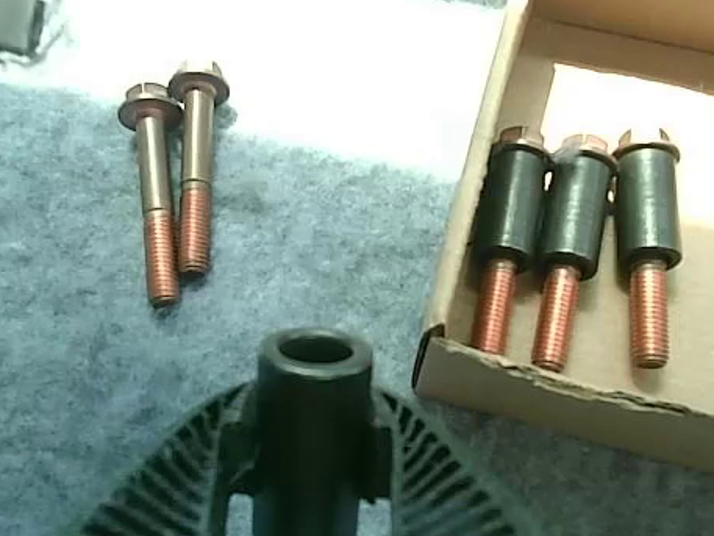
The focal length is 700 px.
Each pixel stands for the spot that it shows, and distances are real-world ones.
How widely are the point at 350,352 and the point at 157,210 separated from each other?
115 millimetres

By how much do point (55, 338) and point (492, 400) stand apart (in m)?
0.125

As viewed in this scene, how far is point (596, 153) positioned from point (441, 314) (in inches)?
3.49

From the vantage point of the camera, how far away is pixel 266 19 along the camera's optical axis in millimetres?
260

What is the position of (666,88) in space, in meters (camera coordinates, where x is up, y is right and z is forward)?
(0.062, 0.107, 0.246)

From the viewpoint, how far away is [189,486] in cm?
9.6

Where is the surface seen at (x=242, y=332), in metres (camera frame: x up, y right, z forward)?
(-0.019, -0.033, 0.205)

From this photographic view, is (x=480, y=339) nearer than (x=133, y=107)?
Yes

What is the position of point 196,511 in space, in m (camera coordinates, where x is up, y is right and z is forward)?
(-0.032, -0.021, 0.092)

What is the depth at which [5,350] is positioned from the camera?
202 millimetres

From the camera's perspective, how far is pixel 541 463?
0.624ft

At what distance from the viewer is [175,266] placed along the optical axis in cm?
21.2

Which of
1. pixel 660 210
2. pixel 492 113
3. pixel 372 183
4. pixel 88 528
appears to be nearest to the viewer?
pixel 88 528

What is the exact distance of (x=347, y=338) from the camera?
0.123m

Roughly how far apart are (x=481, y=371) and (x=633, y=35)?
0.522ft

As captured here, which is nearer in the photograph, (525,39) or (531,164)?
(531,164)

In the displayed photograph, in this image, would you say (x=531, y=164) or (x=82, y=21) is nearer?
(x=531, y=164)

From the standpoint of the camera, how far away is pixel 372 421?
0.116m

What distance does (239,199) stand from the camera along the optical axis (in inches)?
8.87

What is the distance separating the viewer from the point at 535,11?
25.7cm

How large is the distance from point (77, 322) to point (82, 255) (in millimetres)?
22

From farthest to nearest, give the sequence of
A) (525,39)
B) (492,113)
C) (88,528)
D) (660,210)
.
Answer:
(525,39), (660,210), (492,113), (88,528)

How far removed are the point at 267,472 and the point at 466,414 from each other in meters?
0.092
